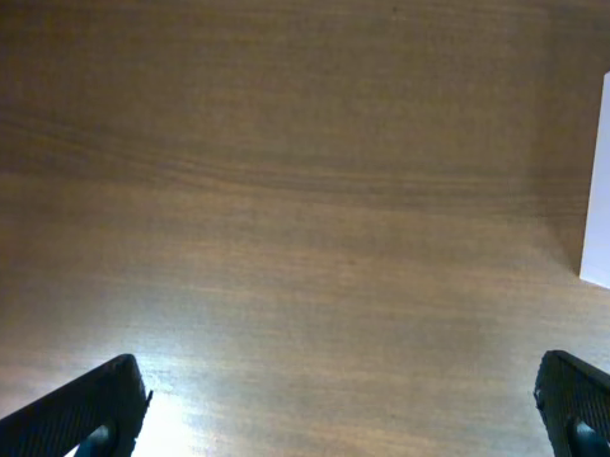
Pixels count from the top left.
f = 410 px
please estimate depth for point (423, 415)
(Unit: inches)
15.4 in
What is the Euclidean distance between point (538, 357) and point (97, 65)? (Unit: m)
0.518 m
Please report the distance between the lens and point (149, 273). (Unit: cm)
43.2 cm
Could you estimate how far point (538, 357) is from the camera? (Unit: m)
0.370 m
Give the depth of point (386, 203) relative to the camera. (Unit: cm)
38.9 cm
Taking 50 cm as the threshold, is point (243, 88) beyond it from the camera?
no
